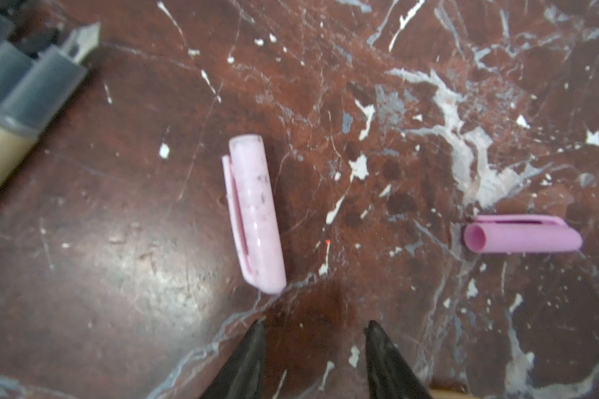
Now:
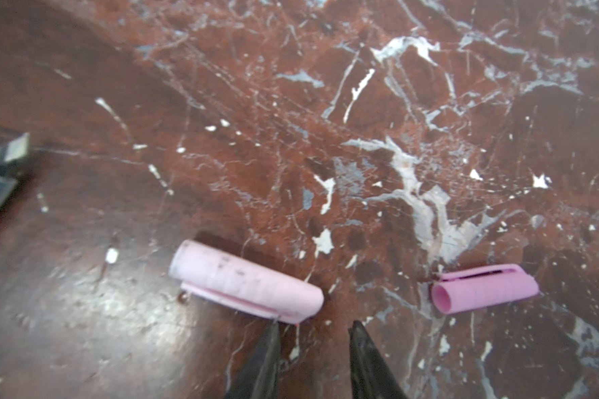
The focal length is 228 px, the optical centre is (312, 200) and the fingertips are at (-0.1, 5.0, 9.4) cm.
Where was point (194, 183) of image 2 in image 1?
[241, 94]
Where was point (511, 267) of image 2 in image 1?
[552, 220]
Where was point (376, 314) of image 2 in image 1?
[406, 246]
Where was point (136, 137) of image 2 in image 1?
[191, 43]
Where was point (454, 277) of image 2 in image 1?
[490, 220]
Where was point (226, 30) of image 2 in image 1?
out of view
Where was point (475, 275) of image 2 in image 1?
[512, 221]
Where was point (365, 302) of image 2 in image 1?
[395, 233]
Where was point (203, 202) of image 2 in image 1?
[248, 112]
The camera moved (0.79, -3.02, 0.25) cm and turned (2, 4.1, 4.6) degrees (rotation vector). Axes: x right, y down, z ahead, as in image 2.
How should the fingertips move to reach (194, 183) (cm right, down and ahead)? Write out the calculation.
Same point in image 1: (241, 94)
Lens distortion: small
With the camera's turn undone = (241, 94) rotated by (-2, -4.1, -4.6) degrees = (216, 108)
Disparity in y = 108 - 183 = -75 px
Pixels from centre = 108 - 200 = -92 px
Depth = (focal length * move down - pixels from centre * move ahead) / disparity = (228 * (-3.02) - (-92) * 0.25) / (-75) = (-688.56 - (-23)) / (-75) = -665.56 / (-75) = 8.9 cm
Right of the camera = (x - centre x) * depth / focal length = (194 - 312) * 8.9 / 228 = -4.6 cm
Down from the camera = (y - centre y) * depth / focal length = (183 - 200) * 8.9 / 228 = -0.7 cm
From the fingertips = (right, down, depth) - fingertips = (-4.6, -0.7, 8.9) - (-0.1, 5.0, 9.4) = (-4.5, -5.7, -0.5) cm
Between the fingers? no
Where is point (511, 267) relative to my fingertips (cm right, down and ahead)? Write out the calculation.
Same point in image 1: (552, 220)
Lens distortion: small
With the camera's turn undone = (552, 220) rotated by (-2, -4.1, -4.6) degrees = (521, 209)
Disparity in y = 209 - 267 = -58 px
Pixels from centre = 209 - 200 = 9 px
Depth = (focal length * move down - pixels from centre * move ahead) / disparity = (228 * (-3.02) - 9 * 0.25) / (-58) = (-688.56 - 2.25) / (-58) = -690.81 / (-58) = 11.9 cm
Right of the camera: about 10.4 cm
Down from the camera: about 3.3 cm
From the fingertips = (right, down, depth) - fingertips = (10.4, 3.3, 11.9) - (-0.1, 5.0, 9.4) = (10.5, -1.7, 2.5) cm
Between the fingers? no
